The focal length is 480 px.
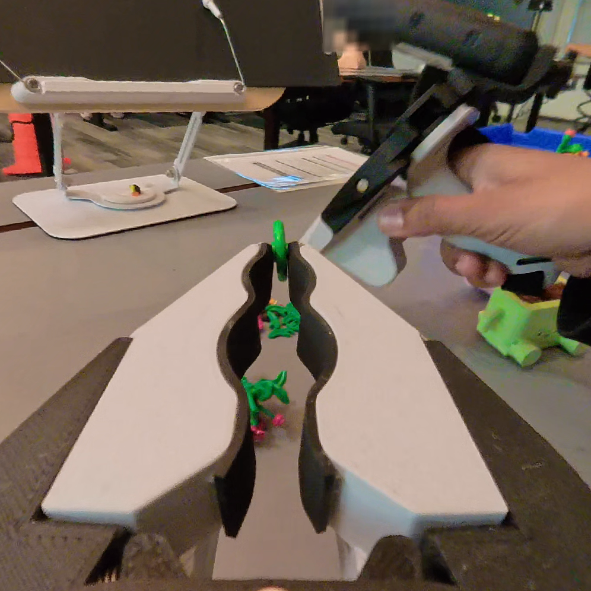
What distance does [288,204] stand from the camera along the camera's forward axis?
616mm

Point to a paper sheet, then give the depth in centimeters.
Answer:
(288, 164), 80.5 centimeters

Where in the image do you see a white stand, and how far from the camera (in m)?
(130, 92), 0.425 m

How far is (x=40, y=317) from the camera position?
34.1cm

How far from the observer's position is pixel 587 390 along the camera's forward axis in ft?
1.051

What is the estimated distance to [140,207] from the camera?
1.785 ft

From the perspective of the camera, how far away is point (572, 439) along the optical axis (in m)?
0.279

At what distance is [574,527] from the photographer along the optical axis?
0.064 meters

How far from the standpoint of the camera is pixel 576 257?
0.233 metres

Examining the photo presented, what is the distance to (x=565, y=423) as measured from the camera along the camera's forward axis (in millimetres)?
289
